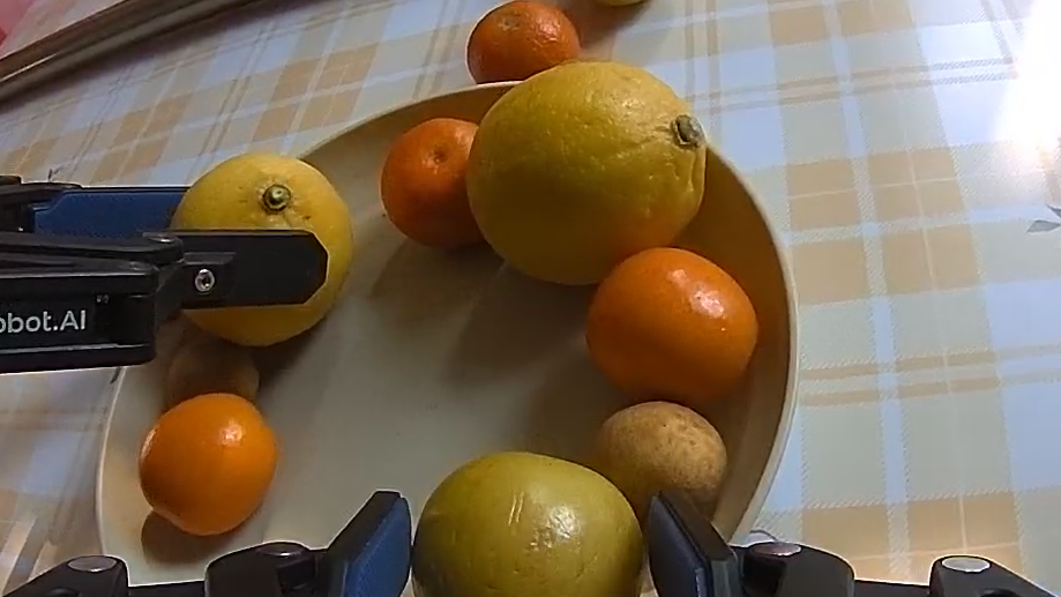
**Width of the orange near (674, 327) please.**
~3.7 cm.

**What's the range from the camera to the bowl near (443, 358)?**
~23.5 cm.

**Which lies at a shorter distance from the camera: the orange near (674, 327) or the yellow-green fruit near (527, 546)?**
The yellow-green fruit.

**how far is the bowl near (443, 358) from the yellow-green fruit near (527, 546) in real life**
~11.8 cm.

